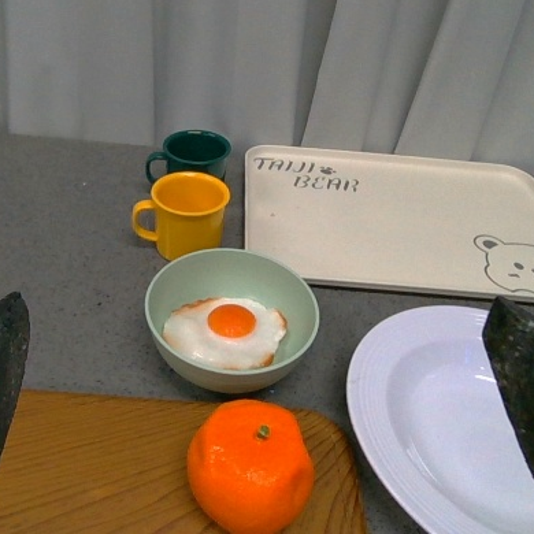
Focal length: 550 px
Question: How far to go forward till I'm level with the plate at pixel (437, 425) in inches? Digits only.
Answer: 7.6

Question: Which way must you shift to be aligned with the plate at pixel (437, 425): left or right?
Answer: right

